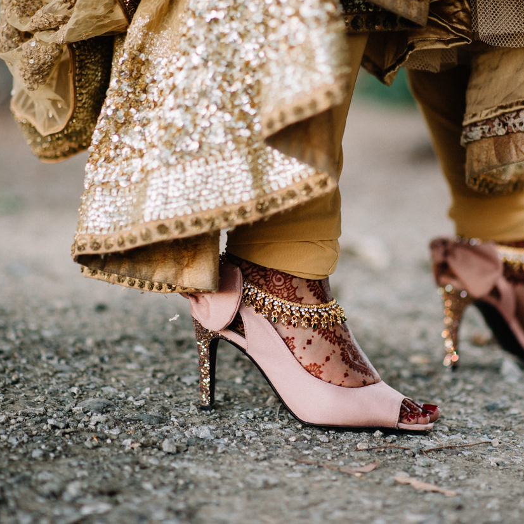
Prompt: Calculate the distance from the pink high heel sandal at [280, 360] to point [476, 144].
A. 15.5 centimetres B. 27.4 centimetres
Response: B

Prompt: From where this photo was taken, how far away is the pink high heel sandal at [280, 360]?
A. 149.3 centimetres B. 76.7 centimetres
Response: B

Prompt: I need the actual distance from point [278, 181] to point [257, 237], not the on-screen one.
A. 6.5 centimetres B. 4.4 centimetres C. 9.4 centimetres
Response: C

Prompt: Find out if point [278, 181] is farther than 44 centimetres from the camera
A. No B. Yes
Response: B

Prompt: Please tell me the depth of point [166, 82] as seen from the camera.
A. 150.3 centimetres B. 70.2 centimetres
Response: B

Prompt: Distance of point [476, 144] from the lens?
A. 144.4 centimetres B. 245.7 centimetres C. 84.9 centimetres D. 418.0 centimetres
Response: C

Prompt: i need the depth for point [257, 237]
A. 51.8 centimetres B. 24.3 centimetres C. 35.5 centimetres D. 75.7 centimetres
Response: D

